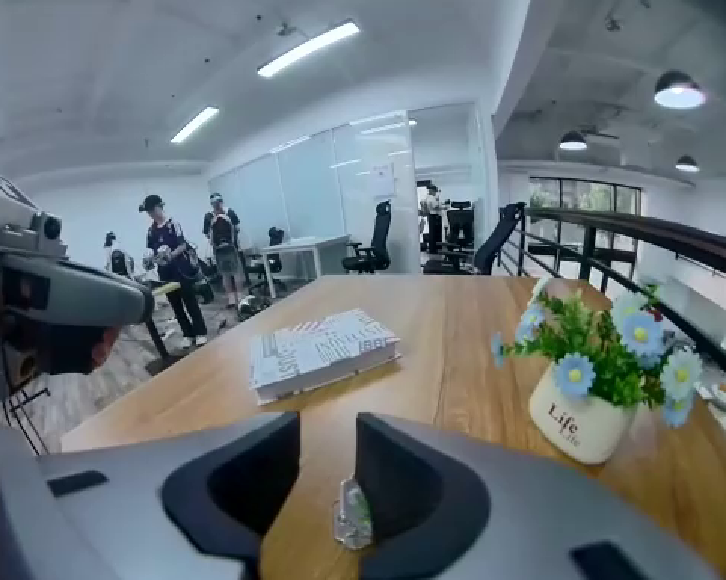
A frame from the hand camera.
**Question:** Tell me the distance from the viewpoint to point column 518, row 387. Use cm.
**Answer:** It's about 28.9 centimeters away.

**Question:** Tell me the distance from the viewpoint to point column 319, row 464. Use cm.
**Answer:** It's about 20.8 centimeters away.

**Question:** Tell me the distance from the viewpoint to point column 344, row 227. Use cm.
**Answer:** It's about 335.0 centimeters away.

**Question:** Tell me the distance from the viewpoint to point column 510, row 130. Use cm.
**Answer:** It's about 377.2 centimeters away.

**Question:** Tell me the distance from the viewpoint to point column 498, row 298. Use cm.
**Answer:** It's about 58.6 centimeters away.

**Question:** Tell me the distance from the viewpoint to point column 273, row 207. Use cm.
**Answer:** It's about 364.9 centimeters away.

